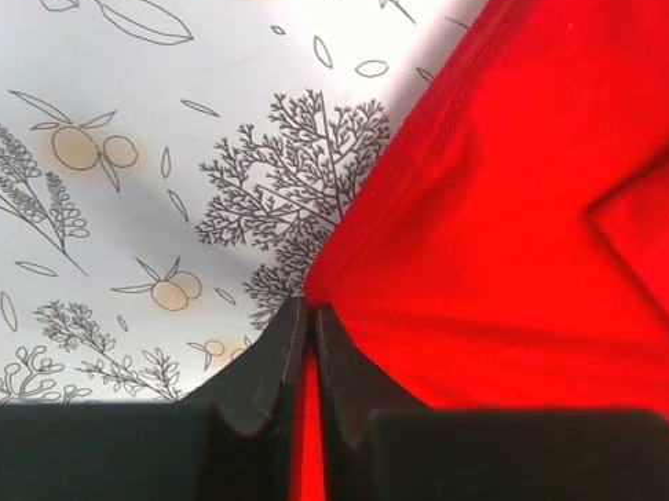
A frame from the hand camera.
[request] Pixel (410, 346) nearer to the lens than pixel (130, 127)? Format: JSON
[reply] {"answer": false}
[request] What is the distance between pixel (573, 193) and pixel (130, 127), measured point to point in m? Format: JSON
[reply] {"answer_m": 0.115}
[request] Please identify which of pixel (258, 380) and pixel (427, 44) is nearest the camera. Format: JSON
[reply] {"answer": "pixel (258, 380)"}
[request] From the camera, how far is pixel (318, 4) in m? Format: JSON
[reply] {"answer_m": 0.119}
[request] So how far away from us is pixel (333, 200) in this picture in m? Format: JSON
[reply] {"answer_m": 0.143}
[request] Would you say pixel (573, 193) sits under 0.35 metres away from the camera? Format: JSON
[reply] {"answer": true}
